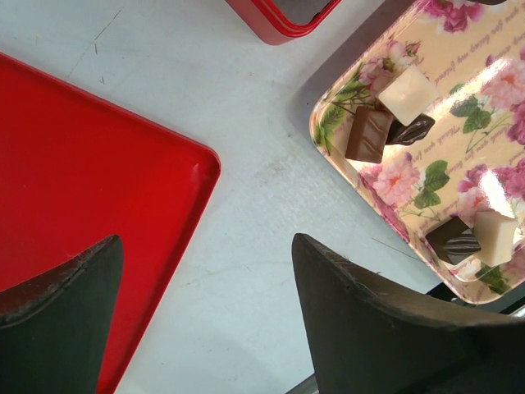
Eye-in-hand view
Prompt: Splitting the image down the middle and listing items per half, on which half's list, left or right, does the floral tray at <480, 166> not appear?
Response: left

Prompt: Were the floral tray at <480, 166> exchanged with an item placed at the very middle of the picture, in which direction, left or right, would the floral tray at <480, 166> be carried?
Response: left

